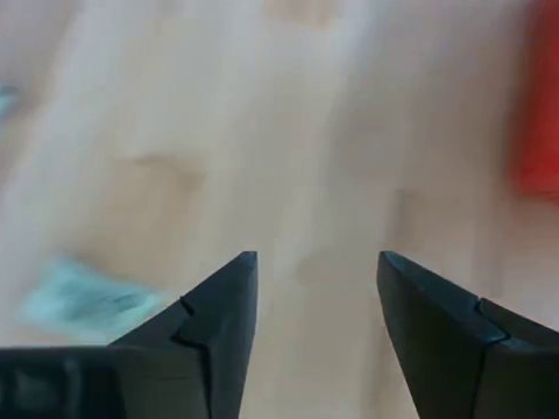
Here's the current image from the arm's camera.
[INFO] further back: pixel 154,253 or pixel 443,36: Pixel 443,36
[INFO] pixel 443,36–pixel 6,109 distance: 22.5 cm
[INFO] viewer distance to pixel 381,182: 17.8 cm
[INFO] pixel 108,171 camera depth: 18.0 cm
[INFO] depth to pixel 127,247: 17.1 cm
[INFO] estimated depth of pixel 39,83: 19.2 cm
